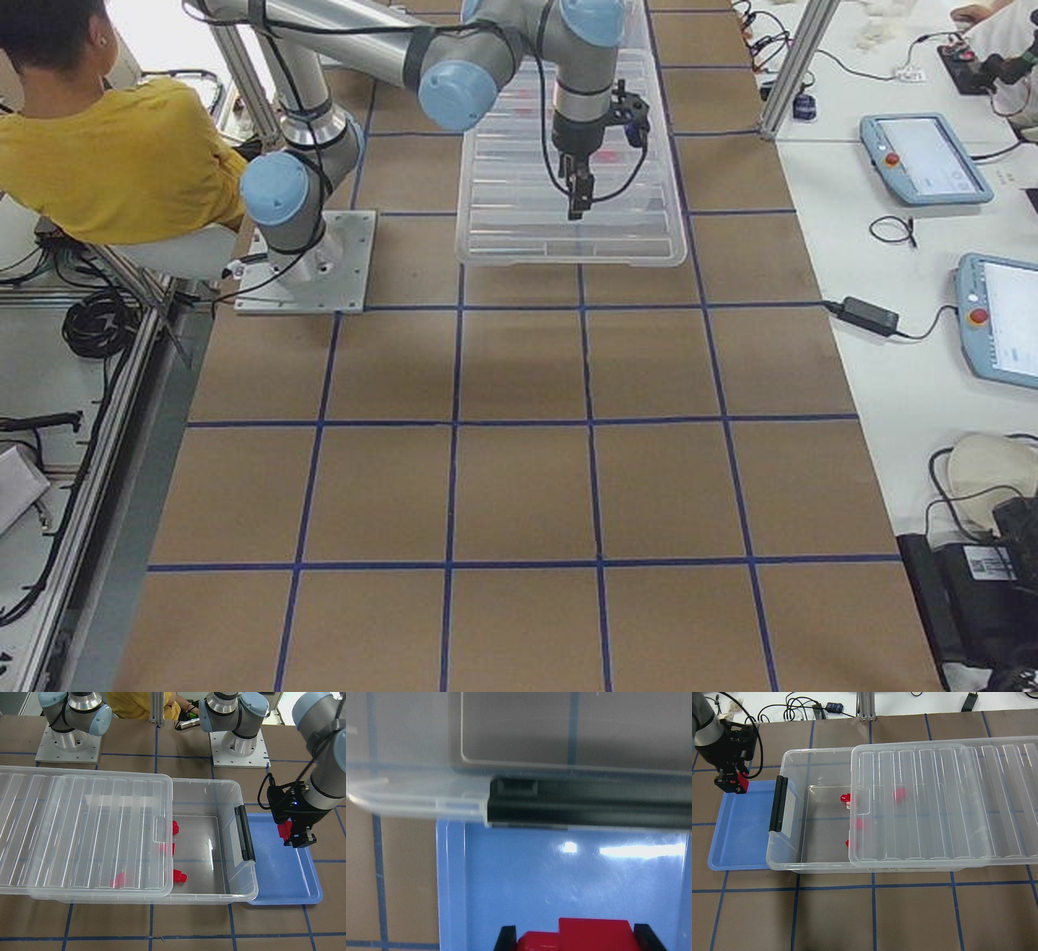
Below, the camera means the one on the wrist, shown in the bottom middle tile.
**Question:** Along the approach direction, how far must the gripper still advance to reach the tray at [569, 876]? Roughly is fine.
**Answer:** 9 in.

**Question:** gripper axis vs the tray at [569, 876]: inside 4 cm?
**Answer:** Yes.

